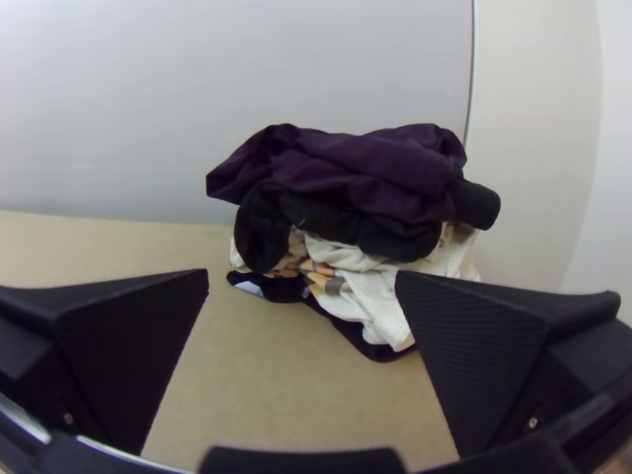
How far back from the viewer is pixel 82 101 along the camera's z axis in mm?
428

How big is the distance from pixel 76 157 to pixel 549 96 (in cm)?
124.5

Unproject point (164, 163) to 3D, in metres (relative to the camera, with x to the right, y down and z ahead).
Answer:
(-0.298, -0.139, 0.528)

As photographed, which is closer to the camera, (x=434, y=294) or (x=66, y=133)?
(x=434, y=294)

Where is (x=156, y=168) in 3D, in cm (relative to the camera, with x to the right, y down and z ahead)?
(-31.5, -12.8, 52.7)

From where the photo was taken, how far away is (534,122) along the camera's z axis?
677 mm

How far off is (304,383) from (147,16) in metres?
0.658

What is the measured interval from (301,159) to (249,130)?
338mm

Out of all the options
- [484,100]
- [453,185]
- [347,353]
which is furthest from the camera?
[484,100]

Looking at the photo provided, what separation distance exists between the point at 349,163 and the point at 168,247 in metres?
0.334

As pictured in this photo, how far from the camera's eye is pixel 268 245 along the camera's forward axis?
0.948ft

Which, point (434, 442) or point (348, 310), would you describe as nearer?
point (434, 442)

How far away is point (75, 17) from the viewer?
343mm

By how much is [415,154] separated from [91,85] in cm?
61.0

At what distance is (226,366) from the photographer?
0.798 feet

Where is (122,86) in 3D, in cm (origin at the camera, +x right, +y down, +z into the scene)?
(-38.1, -28.5, 44.6)

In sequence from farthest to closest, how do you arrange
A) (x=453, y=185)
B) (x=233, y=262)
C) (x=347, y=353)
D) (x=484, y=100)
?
(x=484, y=100), (x=233, y=262), (x=347, y=353), (x=453, y=185)

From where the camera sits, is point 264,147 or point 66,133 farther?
point 66,133

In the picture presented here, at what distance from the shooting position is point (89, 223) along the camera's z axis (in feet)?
1.510

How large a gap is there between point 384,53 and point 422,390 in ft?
2.033

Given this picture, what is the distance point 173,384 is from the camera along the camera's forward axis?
21.1 centimetres

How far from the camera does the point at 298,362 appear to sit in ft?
0.858

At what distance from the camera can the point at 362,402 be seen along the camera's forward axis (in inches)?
8.79
